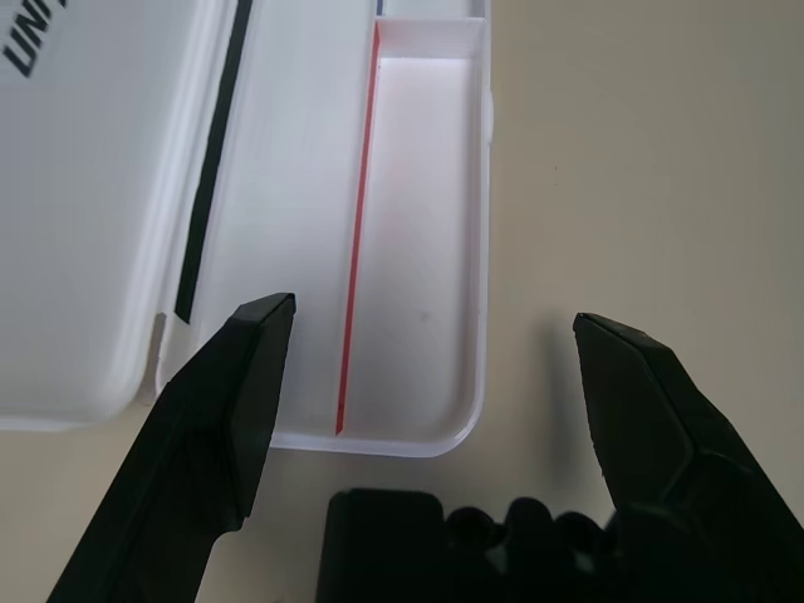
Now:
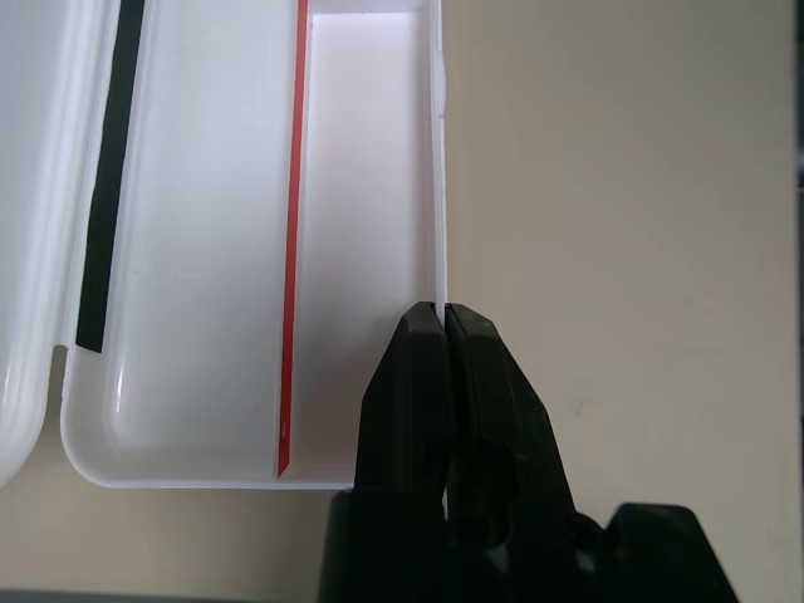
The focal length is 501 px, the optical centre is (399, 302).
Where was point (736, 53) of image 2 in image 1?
out of view
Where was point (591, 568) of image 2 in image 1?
on the gripper
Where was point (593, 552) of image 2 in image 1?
on the gripper
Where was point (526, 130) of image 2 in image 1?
[731, 328]
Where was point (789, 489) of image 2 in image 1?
out of view
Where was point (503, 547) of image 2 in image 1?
on the gripper
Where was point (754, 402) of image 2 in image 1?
out of view
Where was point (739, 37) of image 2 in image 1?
out of view
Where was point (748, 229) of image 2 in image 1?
out of view
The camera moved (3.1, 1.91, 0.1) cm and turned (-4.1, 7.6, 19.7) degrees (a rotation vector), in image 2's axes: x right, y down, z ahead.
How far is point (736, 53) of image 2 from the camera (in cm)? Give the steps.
Same point in image 1: out of view, so can't triangulate
Depth ≈ 14.6 cm
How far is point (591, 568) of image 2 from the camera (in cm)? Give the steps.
Same point in image 1: it moves with the camera, so can't triangulate
Depth ≈ 6.0 cm
